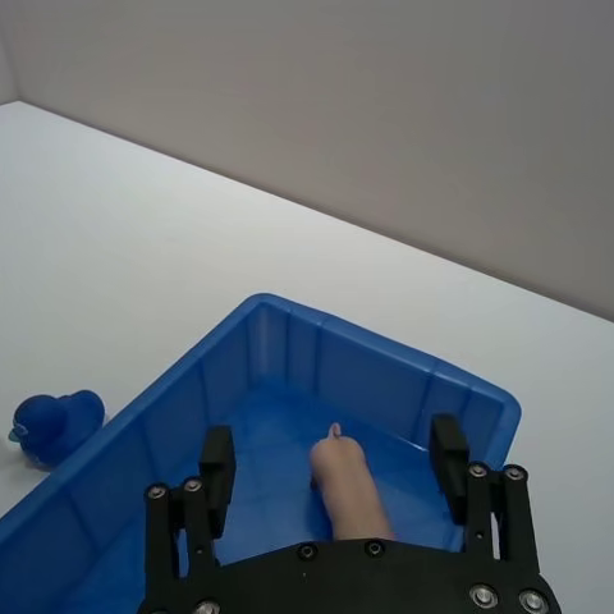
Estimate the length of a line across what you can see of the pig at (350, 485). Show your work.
Actual span ≈ 2.7 cm
Edges: (322, 496), (371, 478)
Span in the image = √((371 - 322)² + (496 - 478)²) = 52 px
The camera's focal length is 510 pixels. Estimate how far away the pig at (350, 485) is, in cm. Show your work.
Depth = focal length · actual span / span in the image = 510 · 2.7 / 52 = 26.5 cm
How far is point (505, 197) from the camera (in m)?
0.440
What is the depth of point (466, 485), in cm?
14.6
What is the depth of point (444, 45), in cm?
40.3
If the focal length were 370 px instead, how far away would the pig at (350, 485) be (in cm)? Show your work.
Depth = focal length · actual span / span in the image = 370 · 2.7 / 52 = 19.2 cm
